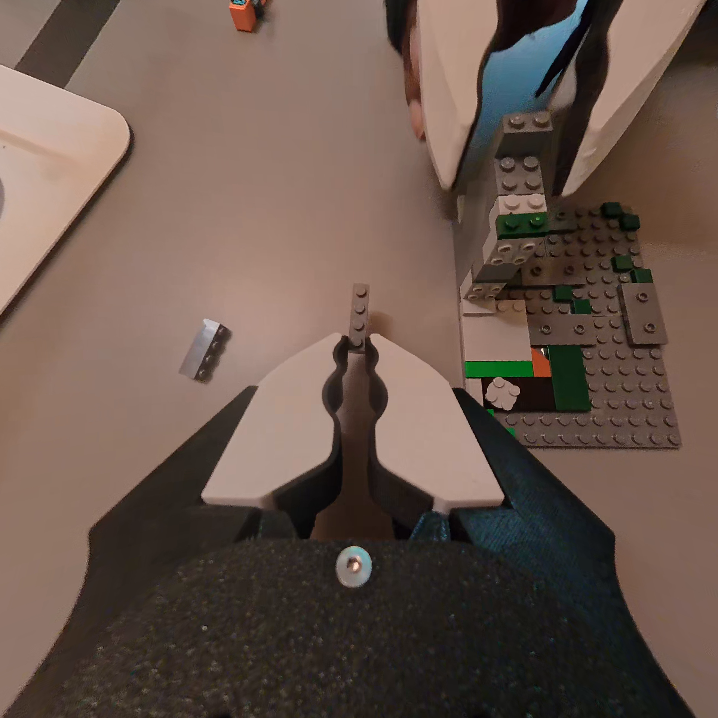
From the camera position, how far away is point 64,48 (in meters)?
0.222

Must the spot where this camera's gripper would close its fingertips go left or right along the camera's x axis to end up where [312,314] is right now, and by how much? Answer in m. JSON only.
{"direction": "left", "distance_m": 0.024}

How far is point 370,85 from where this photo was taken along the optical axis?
20.0 cm

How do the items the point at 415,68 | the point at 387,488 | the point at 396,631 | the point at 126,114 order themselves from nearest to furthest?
the point at 396,631
the point at 387,488
the point at 415,68
the point at 126,114

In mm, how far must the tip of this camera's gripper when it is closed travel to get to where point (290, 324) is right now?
45

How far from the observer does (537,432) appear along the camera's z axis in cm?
14.8

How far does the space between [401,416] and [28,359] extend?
21.6cm

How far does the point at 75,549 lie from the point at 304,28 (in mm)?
348

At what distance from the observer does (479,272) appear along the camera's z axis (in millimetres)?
134

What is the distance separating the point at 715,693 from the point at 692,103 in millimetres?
304

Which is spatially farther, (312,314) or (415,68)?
(312,314)

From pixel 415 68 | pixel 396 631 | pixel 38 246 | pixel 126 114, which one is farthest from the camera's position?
pixel 126 114

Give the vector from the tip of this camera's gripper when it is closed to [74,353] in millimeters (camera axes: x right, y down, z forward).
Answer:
(-159, 6, 26)

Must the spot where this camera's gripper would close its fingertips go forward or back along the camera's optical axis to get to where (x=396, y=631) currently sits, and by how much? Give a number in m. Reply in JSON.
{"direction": "back", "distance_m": 0.101}

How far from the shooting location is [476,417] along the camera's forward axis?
85 millimetres

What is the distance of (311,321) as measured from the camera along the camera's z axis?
16.7 centimetres

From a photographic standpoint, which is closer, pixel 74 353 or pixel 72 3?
pixel 74 353

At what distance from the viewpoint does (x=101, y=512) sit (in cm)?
15.0

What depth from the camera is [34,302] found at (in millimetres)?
177

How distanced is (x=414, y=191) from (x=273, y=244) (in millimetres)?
90

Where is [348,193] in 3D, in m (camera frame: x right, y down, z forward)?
(-0.006, -0.100, 0.183)

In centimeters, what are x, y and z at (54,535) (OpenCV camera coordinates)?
(-15.0, 8.7, 14.8)

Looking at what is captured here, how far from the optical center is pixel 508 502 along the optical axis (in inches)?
2.50

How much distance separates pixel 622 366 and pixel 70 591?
0.950ft

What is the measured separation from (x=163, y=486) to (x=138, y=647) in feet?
0.096

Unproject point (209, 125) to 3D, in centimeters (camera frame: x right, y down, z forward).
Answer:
(-9.9, -15.5, 20.0)

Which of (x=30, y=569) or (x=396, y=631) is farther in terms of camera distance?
(x=30, y=569)
